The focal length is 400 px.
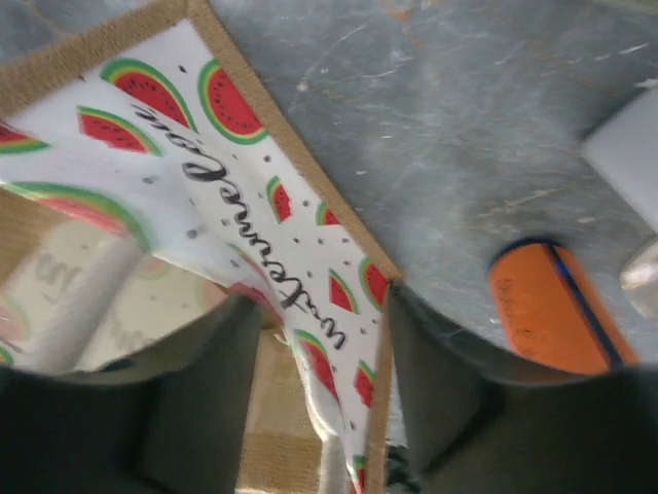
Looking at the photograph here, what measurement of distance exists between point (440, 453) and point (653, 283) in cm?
25.7

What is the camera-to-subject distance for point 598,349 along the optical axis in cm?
18.3

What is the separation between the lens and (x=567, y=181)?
0.235 metres

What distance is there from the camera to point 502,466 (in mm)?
68

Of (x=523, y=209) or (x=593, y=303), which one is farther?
(x=523, y=209)

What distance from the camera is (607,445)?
46 millimetres

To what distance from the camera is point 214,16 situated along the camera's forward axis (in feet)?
0.664

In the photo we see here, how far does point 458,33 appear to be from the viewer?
0.644 ft

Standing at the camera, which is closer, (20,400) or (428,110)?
(20,400)

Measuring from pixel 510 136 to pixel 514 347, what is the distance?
4.64 inches

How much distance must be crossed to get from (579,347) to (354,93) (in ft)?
0.559

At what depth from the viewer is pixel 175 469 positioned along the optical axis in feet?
0.261

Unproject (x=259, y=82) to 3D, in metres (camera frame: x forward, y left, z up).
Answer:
(0.216, 0.037, 0.089)

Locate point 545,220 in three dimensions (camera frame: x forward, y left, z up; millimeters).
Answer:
(252, -137, 17)

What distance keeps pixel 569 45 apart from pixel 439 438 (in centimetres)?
19.5

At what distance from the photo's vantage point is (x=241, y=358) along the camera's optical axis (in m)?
0.139

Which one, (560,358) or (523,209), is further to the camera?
(523,209)
